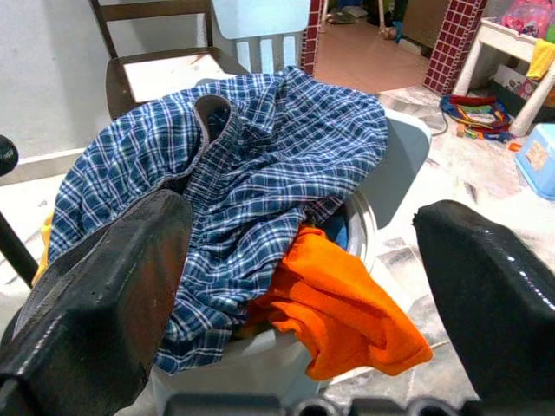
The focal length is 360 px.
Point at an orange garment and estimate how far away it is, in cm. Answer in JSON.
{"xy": [338, 312], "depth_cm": 29.5}
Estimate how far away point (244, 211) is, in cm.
32.6
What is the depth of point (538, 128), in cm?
142.0
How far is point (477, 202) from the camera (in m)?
1.32
